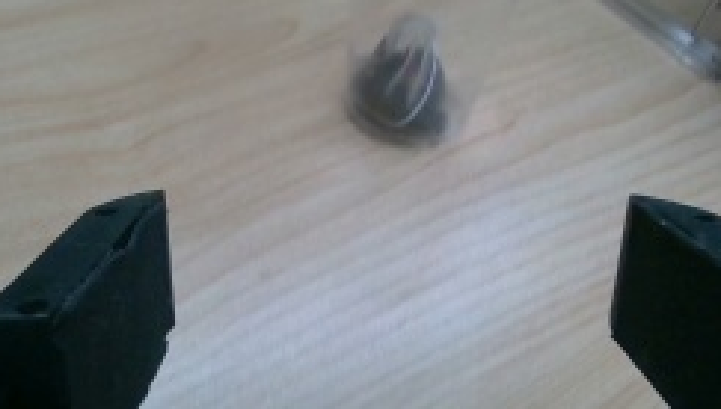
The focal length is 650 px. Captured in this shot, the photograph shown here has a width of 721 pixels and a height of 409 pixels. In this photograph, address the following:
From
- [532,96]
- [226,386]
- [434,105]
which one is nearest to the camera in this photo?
[226,386]

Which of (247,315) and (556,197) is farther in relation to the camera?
(556,197)

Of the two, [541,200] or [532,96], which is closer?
[541,200]

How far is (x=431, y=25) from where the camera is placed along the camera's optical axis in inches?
7.72

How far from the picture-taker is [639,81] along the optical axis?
11.23 inches

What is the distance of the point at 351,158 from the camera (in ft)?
0.756

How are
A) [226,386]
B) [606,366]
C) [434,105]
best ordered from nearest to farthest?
[226,386]
[606,366]
[434,105]

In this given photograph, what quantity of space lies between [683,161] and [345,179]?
134 millimetres

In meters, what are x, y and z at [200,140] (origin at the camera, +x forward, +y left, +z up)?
(0.226, 0.057, 0.023)

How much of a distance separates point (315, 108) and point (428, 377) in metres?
0.112

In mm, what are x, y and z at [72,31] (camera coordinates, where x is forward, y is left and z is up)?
(255, 117, 71)

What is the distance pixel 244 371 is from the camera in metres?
0.174

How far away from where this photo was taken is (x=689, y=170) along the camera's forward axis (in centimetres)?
25.2

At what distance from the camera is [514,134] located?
251 mm

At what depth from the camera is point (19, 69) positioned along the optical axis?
23.7 cm

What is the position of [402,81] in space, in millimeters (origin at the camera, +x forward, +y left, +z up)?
(216, -14, 41)

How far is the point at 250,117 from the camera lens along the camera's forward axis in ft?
0.779

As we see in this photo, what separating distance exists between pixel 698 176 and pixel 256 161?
167 mm

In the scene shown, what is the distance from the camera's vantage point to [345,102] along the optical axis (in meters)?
0.245

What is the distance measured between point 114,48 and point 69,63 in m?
0.019

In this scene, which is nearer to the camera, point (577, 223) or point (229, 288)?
point (229, 288)

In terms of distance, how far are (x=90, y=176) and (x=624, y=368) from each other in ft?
0.579

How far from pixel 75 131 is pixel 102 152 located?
0.047ft
